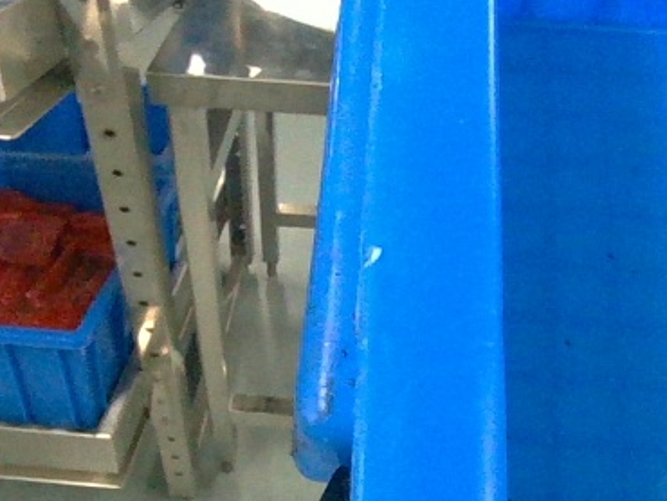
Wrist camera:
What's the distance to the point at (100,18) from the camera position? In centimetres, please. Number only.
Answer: 73.3
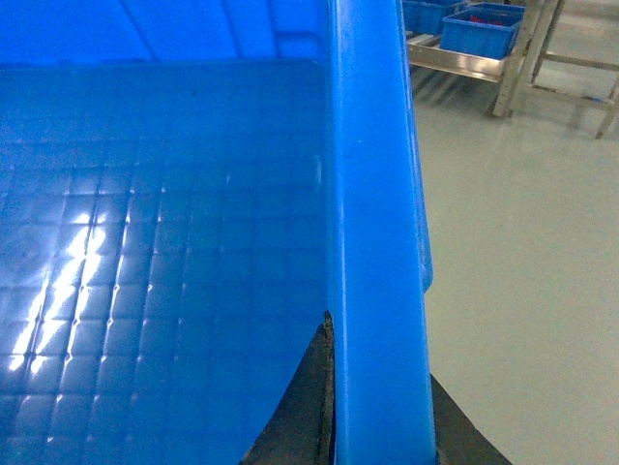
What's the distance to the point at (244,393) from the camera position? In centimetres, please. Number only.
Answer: 21.2
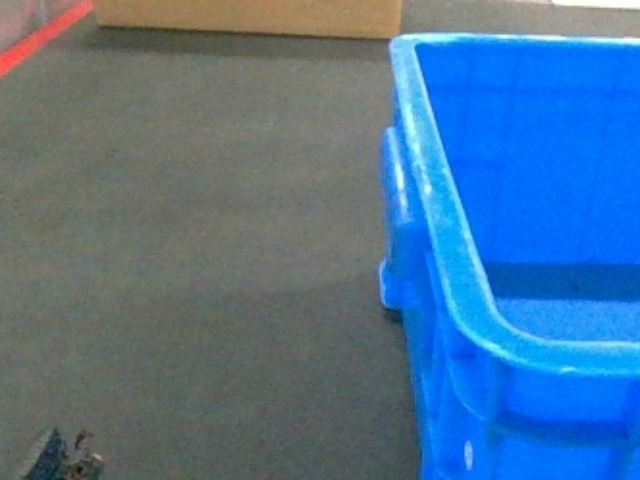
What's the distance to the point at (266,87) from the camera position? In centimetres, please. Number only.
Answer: 99.3
